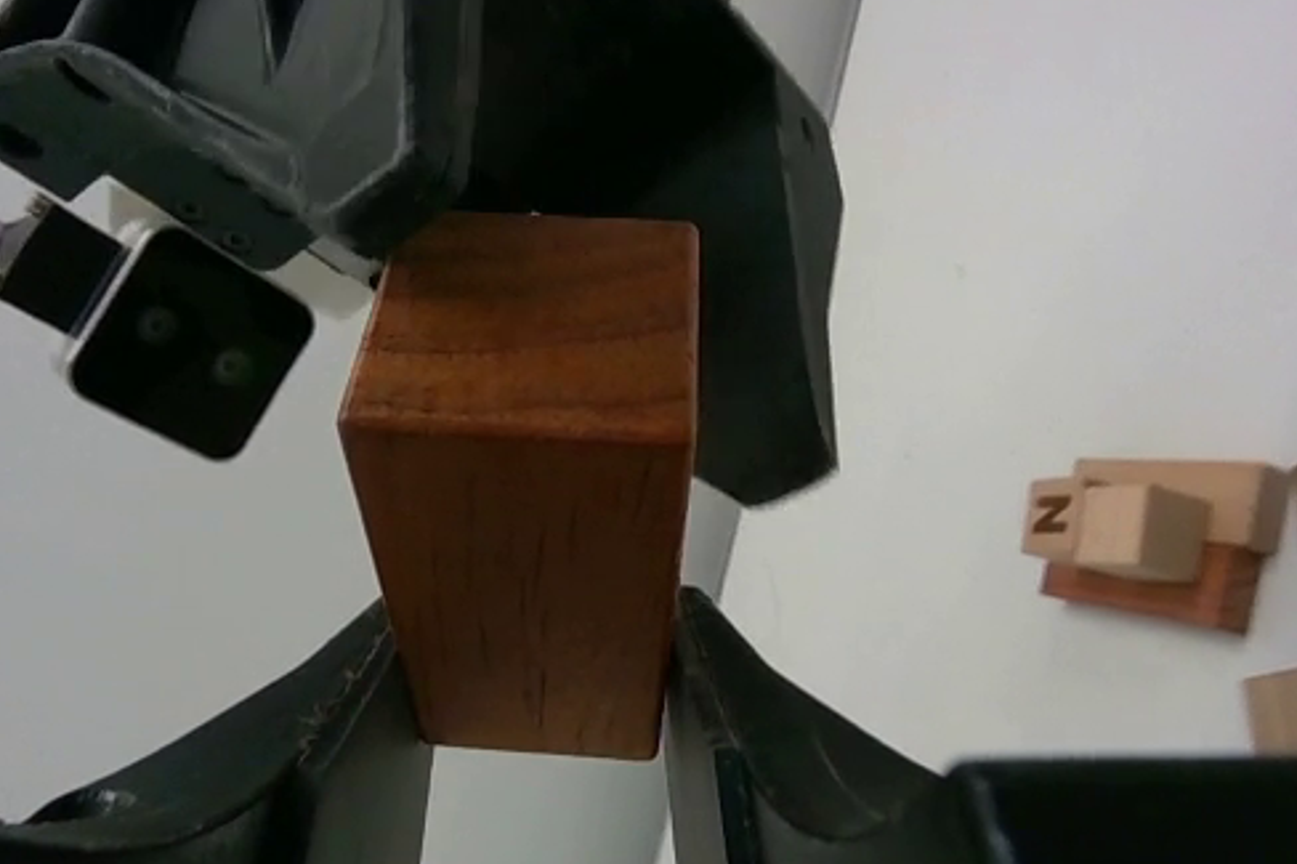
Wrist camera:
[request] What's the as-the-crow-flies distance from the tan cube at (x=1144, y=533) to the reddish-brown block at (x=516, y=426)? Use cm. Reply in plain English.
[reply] The distance of the tan cube at (x=1144, y=533) from the reddish-brown block at (x=516, y=426) is about 33.9 centimeters.
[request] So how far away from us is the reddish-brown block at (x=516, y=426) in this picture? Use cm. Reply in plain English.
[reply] The reddish-brown block at (x=516, y=426) appears at a camera distance of 8.2 centimeters.
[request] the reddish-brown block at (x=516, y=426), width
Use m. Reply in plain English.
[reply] Width-wise, the reddish-brown block at (x=516, y=426) comes in at 0.028 meters.
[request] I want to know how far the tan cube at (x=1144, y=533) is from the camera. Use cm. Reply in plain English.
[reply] The tan cube at (x=1144, y=533) has a depth from the camera of 35.8 centimeters.
